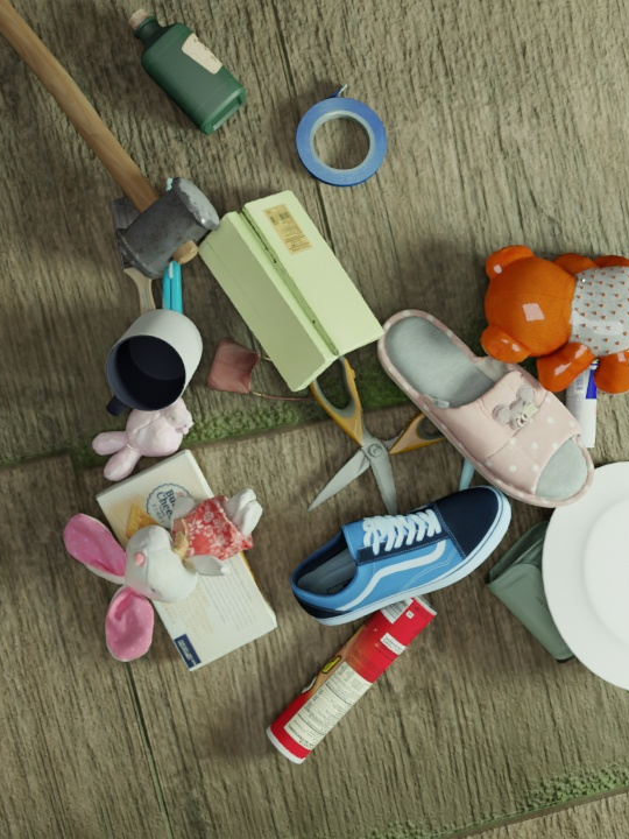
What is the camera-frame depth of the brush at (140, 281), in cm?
111.4
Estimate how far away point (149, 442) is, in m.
1.085
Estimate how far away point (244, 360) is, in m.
1.113
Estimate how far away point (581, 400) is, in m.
1.132
